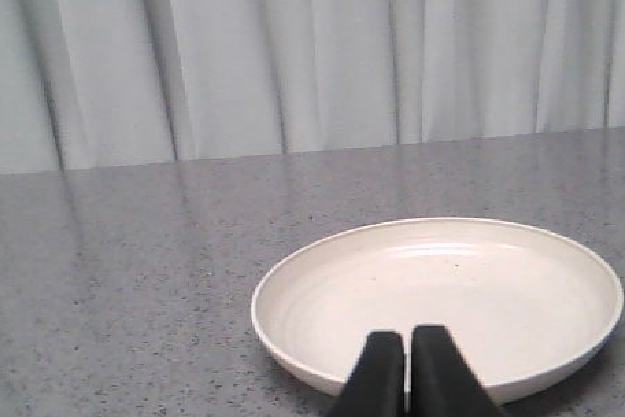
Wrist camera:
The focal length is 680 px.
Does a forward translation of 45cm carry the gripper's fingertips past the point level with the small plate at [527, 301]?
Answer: Yes.
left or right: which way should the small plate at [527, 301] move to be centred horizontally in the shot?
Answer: left
